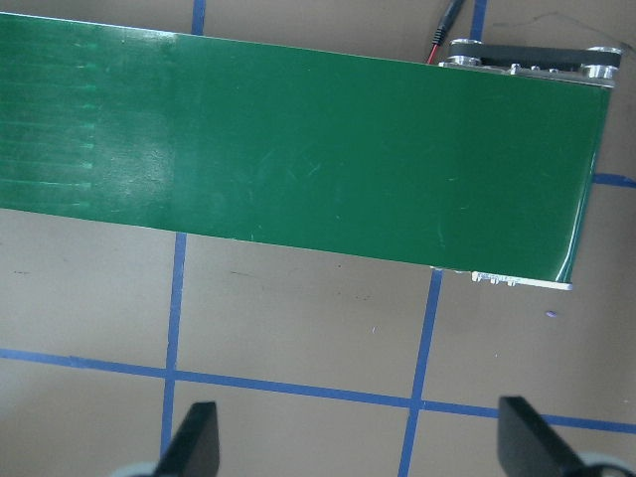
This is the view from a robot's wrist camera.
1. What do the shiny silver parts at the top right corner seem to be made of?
Metal
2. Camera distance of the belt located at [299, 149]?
roughly 0.351 metres
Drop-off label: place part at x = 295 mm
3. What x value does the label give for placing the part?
295 mm
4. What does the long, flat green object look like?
It looks like a conveyor belt.
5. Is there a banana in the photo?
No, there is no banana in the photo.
